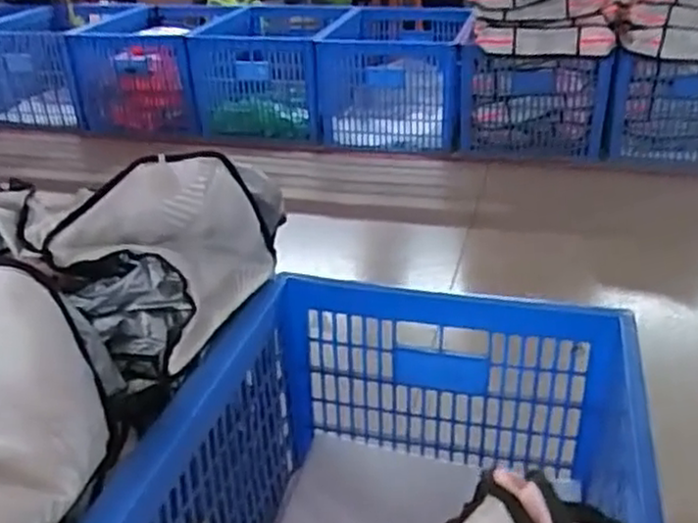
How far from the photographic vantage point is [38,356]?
0.82 metres

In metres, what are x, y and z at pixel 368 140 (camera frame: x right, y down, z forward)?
(0.075, -0.475, 2.832)

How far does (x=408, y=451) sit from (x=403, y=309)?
0.31 meters

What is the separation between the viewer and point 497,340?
47.19 inches

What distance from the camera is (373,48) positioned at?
2.64 meters

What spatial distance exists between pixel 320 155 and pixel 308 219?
475 mm

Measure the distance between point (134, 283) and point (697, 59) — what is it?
2244 millimetres

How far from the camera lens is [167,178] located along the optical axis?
1.03 meters

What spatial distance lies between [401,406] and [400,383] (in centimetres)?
6.0

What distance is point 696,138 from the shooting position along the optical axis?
2601mm

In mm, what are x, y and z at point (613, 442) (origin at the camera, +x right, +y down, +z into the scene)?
(444, 304, 1215)

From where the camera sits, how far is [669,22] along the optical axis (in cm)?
245.1

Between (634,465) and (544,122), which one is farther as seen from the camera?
(544,122)

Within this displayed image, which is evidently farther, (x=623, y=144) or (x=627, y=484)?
(x=623, y=144)

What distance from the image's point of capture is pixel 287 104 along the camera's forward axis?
285.8 centimetres

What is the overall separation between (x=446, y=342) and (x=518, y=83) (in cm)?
165.4

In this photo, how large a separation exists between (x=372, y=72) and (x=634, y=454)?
74.71 inches

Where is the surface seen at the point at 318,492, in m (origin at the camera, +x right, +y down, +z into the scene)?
(-0.059, 0.443, 1.387)

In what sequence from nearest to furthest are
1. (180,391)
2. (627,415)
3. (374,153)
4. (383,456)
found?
1. (180,391)
2. (627,415)
3. (383,456)
4. (374,153)

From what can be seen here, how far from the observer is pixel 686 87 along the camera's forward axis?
2.53 meters

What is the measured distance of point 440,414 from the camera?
1.31m

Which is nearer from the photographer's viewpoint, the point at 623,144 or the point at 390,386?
the point at 390,386

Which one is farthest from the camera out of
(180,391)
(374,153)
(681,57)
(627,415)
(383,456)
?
(374,153)
